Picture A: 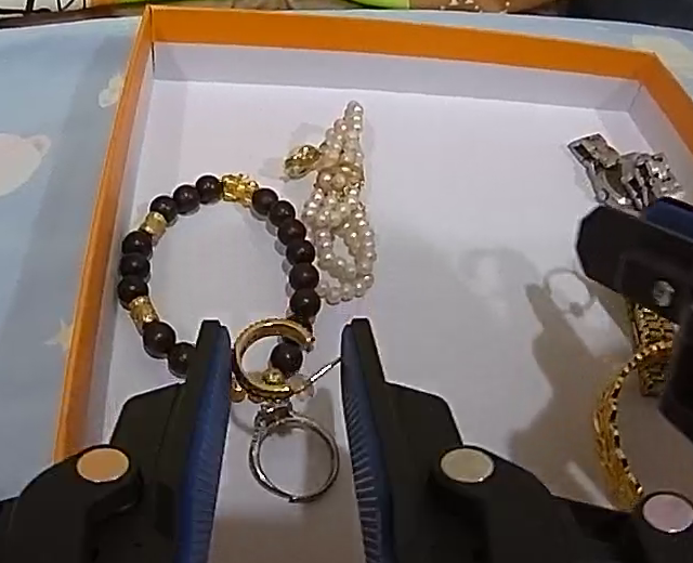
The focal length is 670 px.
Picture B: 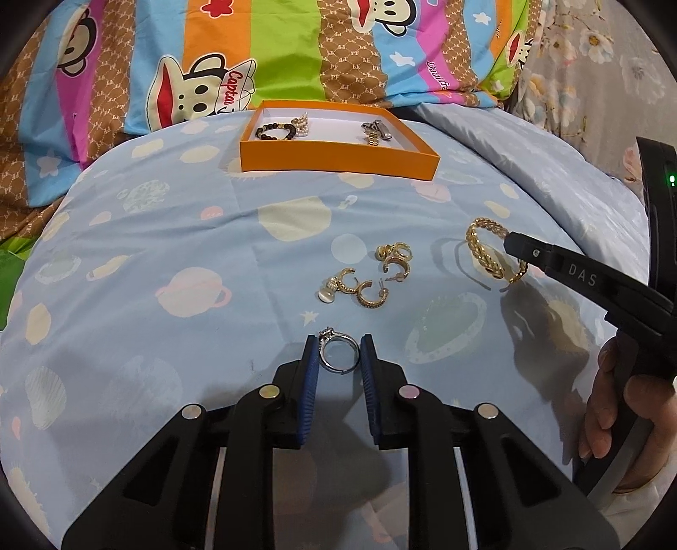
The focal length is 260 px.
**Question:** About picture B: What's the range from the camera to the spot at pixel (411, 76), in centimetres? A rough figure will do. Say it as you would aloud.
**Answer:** forty-eight centimetres

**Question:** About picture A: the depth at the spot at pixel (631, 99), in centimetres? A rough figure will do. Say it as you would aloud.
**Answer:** twenty-six centimetres

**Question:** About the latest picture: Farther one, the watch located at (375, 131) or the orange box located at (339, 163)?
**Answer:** the watch

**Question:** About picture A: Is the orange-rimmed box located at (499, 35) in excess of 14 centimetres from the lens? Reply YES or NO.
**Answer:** YES

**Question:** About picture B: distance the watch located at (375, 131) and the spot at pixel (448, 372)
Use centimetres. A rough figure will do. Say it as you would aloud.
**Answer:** thirty-two centimetres

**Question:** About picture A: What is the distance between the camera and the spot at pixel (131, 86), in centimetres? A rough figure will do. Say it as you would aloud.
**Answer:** nineteen centimetres

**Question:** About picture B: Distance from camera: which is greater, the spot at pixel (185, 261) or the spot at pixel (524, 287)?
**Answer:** the spot at pixel (524, 287)

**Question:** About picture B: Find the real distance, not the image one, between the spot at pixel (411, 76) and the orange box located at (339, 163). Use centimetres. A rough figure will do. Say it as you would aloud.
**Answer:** forty-seven centimetres

